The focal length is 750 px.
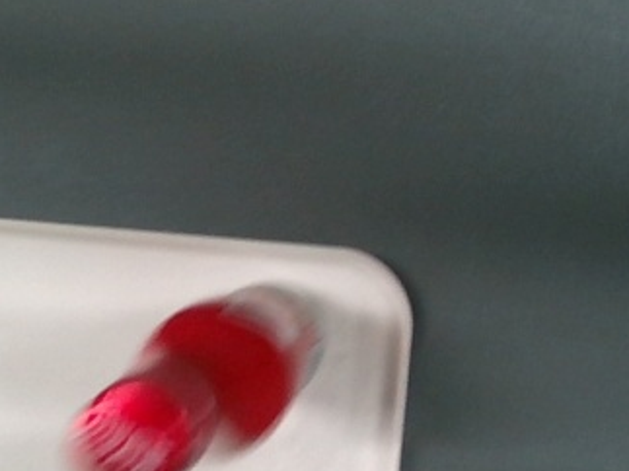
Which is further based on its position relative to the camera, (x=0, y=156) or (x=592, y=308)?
(x=0, y=156)

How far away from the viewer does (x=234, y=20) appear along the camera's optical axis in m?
0.352

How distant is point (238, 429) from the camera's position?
0.831ft

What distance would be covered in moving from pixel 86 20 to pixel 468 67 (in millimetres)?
182

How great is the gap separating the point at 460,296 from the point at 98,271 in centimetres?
17.3

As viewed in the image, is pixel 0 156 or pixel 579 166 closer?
pixel 579 166

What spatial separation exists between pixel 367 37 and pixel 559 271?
5.43 inches

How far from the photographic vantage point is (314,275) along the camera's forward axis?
1.154ft

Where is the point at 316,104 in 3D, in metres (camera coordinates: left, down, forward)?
(-0.001, -0.061, 0.350)

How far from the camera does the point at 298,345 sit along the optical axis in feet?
0.978

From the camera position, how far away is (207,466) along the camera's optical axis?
359 mm

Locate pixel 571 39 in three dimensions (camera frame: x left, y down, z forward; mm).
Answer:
(-114, -87, 339)

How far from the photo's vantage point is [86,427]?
222 mm

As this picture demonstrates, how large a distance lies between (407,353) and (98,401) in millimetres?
164

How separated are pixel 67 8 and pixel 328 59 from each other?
12.9cm

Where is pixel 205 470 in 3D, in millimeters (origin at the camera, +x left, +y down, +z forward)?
(53, 113, 359)

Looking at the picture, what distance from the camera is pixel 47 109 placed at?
0.361 meters

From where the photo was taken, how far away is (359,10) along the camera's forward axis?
13.67 inches

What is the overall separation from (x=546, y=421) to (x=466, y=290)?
7.0cm

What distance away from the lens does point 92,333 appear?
36.2cm
